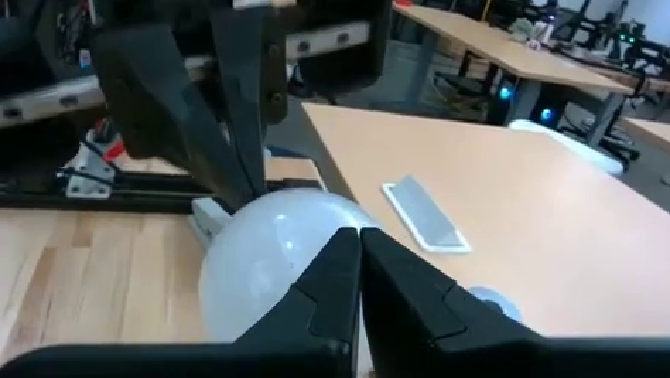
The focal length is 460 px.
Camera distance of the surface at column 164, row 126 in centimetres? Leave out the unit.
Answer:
17.7
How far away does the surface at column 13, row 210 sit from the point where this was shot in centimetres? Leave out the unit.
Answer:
53.5
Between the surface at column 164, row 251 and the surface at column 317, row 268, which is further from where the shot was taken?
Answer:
surface at column 164, row 251
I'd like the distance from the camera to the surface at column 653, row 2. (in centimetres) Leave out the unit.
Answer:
470.9
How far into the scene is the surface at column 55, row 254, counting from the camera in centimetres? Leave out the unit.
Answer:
49.2
